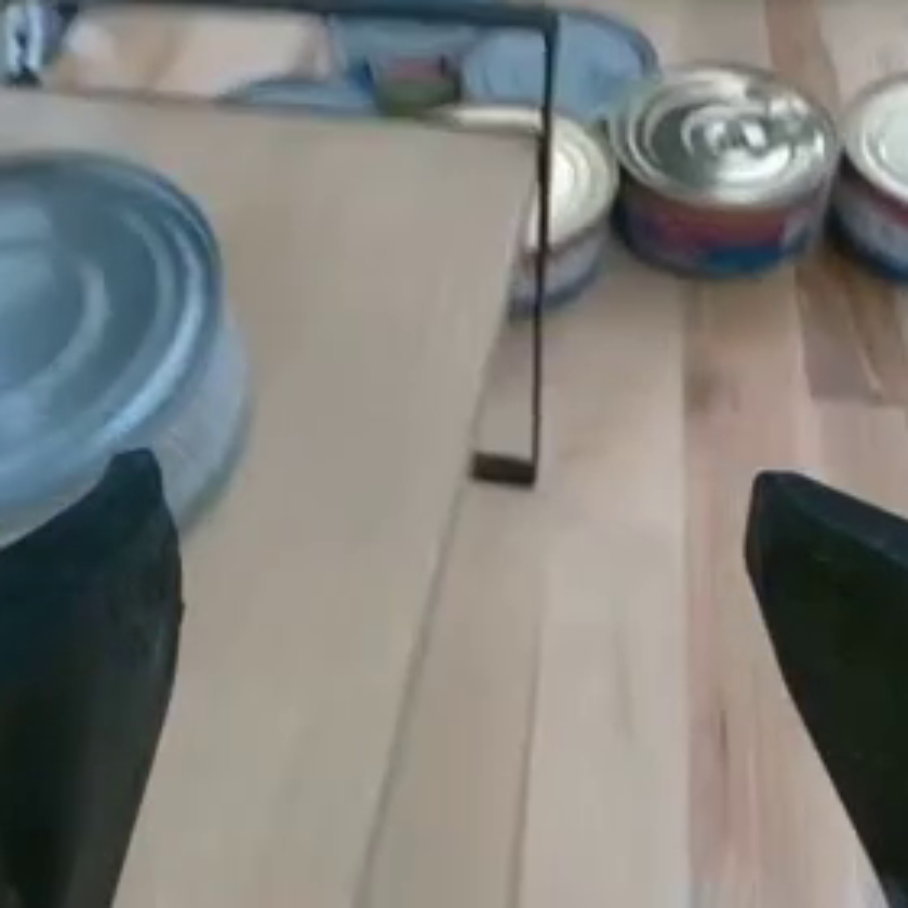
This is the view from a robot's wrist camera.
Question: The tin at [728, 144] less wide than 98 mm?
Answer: yep

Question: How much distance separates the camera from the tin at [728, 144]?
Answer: 40.0 cm

